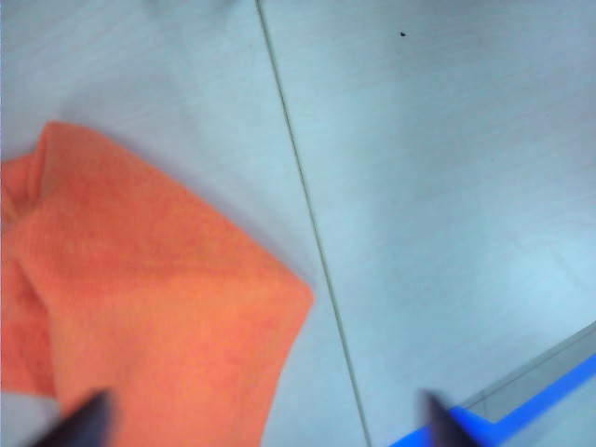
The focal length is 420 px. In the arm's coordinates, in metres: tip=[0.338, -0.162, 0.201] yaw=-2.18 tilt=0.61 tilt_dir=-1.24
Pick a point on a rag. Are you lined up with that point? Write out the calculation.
Rag: pixel (141, 308)
Spot straight below the gripper: (182, 282)
Gap right in the image: about -0.021 m
Gap up in the image: about -0.013 m
Image right, in the arm's axes = (cos(yaw), sin(yaw)) = (cos(-2.18), sin(-2.18)) = (-0.572, -0.820)
Image up, in the arm's axes = (-sin(yaw), cos(yaw)) = (0.820, -0.572)
Move = gap right * image right + gap up * image up = -0.021 * (-0.572, -0.820) + (-0.013) * (0.820, -0.572) = (0.001, 0.025) m
Target = tip + move = (0.338, -0.162) + (0.001, 0.025) = (0.339, -0.137) m
Distance to move = sqrt(0.001^2 + 0.025^2) = 0.025 m
Lined up (within 0.02 m)? 0.025 >= 0.02, so no
